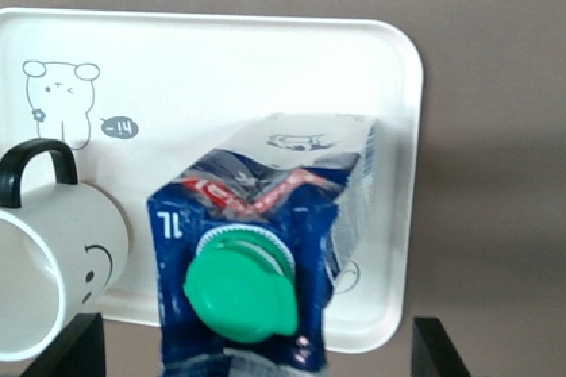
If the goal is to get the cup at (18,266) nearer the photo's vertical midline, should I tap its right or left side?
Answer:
Left
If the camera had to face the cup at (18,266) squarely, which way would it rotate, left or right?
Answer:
Left
